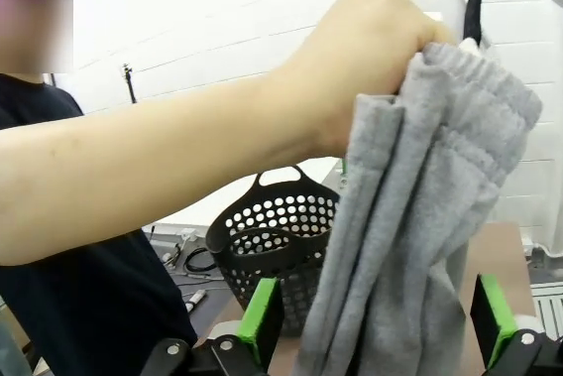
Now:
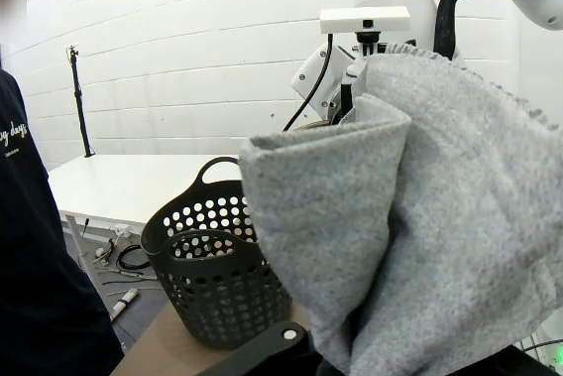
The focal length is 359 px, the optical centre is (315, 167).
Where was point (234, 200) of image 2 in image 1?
[290, 200]
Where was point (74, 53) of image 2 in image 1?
[128, 70]
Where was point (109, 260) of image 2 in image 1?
[176, 264]
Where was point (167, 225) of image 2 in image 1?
[229, 226]
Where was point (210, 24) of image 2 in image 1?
[258, 31]
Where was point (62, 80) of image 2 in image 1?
[119, 96]
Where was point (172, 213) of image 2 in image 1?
[234, 215]
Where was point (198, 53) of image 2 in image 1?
[249, 60]
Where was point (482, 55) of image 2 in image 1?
[526, 38]
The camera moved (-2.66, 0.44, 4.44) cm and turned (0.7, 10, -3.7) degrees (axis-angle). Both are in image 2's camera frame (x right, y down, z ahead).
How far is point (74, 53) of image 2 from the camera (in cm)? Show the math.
Match in image 1: (128, 70)
Lens distortion: too large to triangulate
Depth by eye ≈ 144.7 cm
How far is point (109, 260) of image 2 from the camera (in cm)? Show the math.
Match in image 1: (176, 264)
Lens distortion: too large to triangulate
Depth by eye ≈ 221.9 cm
